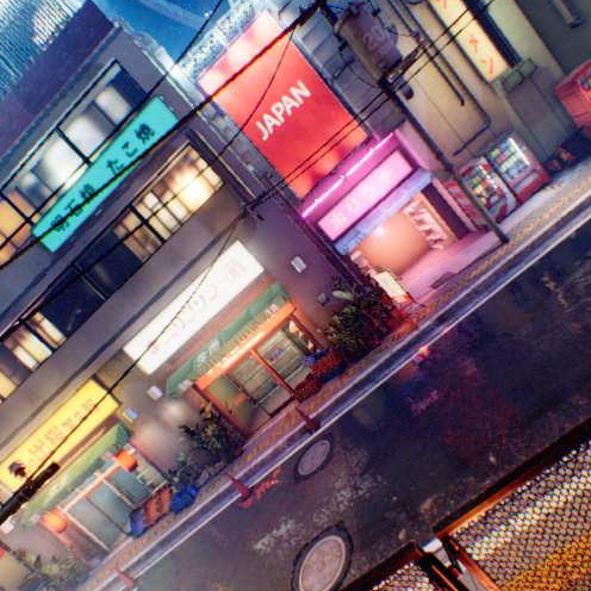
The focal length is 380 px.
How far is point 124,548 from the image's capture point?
13.6 meters

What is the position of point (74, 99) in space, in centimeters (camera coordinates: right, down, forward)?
(-647, -571, 1145)

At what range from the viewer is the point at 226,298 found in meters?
12.5

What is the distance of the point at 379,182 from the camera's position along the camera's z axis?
13.8 metres

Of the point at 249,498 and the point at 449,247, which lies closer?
the point at 249,498

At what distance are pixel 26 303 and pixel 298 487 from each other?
10.6 m

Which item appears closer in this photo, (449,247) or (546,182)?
(546,182)

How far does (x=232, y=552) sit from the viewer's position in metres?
8.64

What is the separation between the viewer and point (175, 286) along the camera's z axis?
12330 mm

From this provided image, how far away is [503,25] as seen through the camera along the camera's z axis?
41.0 ft

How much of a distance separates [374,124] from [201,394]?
35.5 feet

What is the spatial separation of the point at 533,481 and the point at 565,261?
5.61 metres

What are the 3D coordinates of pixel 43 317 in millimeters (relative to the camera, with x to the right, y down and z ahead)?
(-8781, 803, 13267)

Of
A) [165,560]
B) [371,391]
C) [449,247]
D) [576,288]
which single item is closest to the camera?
[576,288]

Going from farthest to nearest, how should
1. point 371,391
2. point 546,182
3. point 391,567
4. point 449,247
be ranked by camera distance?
point 449,247, point 546,182, point 371,391, point 391,567

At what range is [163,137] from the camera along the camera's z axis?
378cm

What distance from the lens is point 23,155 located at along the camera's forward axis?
11.7 meters

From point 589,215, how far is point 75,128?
14.7 m

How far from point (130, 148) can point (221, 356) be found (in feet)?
22.4

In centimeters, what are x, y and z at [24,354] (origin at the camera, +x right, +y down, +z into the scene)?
(-967, 214, 1352)

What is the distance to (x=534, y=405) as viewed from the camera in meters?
5.86

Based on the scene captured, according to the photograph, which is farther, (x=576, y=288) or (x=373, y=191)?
(x=373, y=191)

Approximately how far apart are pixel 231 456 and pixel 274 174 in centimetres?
1007
